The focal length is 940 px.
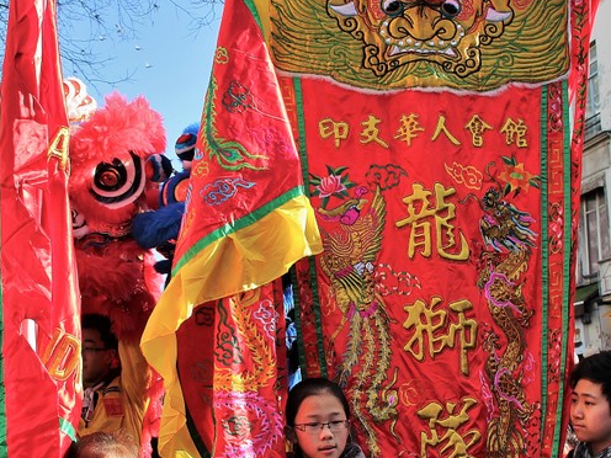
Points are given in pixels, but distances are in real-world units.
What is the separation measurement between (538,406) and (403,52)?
131 centimetres

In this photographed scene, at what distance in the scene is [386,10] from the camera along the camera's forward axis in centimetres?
333

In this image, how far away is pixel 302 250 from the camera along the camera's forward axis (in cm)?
270

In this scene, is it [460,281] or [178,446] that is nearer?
[178,446]

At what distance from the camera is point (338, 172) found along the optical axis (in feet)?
10.6

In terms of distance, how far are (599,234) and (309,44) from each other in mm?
15967

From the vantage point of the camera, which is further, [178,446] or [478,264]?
[478,264]

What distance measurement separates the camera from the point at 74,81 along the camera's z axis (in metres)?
3.79

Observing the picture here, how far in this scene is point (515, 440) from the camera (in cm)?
314

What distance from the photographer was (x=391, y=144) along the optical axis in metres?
3.27

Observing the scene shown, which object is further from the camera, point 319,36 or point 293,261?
point 319,36

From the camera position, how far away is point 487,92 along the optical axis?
335 cm

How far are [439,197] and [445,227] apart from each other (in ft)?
0.34

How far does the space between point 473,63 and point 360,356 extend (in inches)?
43.9

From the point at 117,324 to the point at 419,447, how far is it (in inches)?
50.5

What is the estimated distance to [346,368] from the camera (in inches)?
122

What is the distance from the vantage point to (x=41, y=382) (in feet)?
7.77

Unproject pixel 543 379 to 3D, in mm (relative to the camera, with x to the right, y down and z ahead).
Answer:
(815, 516, 3200)

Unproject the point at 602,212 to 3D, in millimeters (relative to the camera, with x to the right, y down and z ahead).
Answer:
(5695, -310, 18129)

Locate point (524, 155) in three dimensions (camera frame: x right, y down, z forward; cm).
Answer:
(77, -25, 332)

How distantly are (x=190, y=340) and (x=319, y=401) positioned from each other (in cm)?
54
